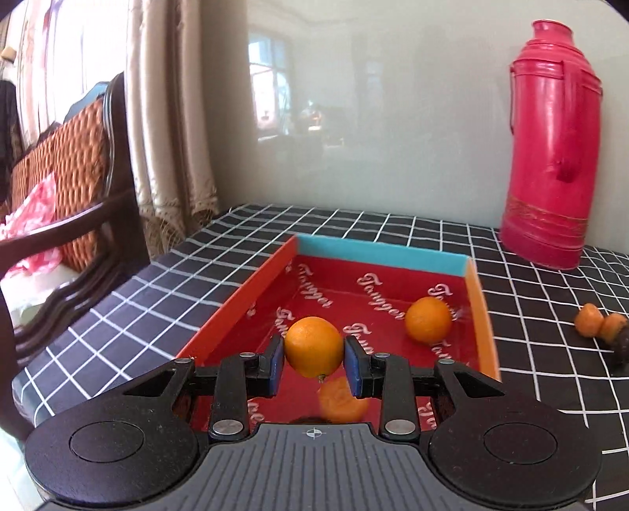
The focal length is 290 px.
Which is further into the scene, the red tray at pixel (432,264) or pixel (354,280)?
pixel (354,280)

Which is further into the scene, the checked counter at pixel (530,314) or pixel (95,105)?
pixel (95,105)

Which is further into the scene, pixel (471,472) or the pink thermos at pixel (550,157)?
the pink thermos at pixel (550,157)

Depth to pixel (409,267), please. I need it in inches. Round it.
10 in

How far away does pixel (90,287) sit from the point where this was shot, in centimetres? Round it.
54 cm

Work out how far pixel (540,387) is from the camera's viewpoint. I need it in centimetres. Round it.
16 cm

